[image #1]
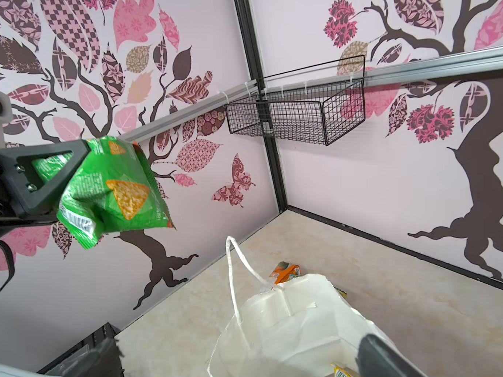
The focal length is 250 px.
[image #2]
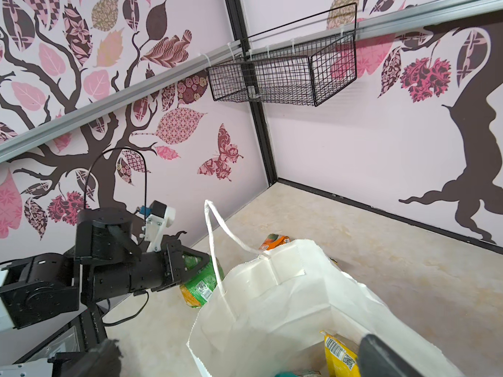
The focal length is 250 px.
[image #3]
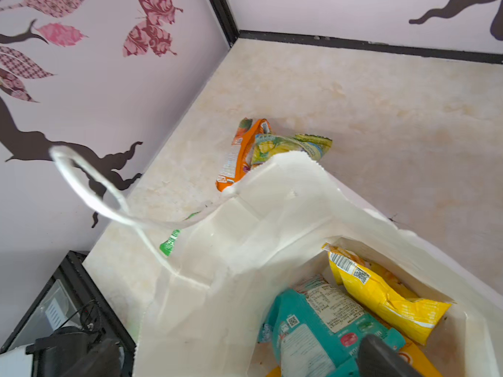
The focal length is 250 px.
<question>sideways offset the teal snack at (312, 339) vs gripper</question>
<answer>right 8.6 centimeters</answer>
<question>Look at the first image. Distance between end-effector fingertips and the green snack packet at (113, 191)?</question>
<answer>around 19.4 centimeters</answer>
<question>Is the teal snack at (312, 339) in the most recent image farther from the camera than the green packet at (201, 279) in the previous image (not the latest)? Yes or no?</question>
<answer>no</answer>
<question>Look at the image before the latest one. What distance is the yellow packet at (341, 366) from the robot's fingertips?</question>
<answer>around 33.3 centimeters</answer>
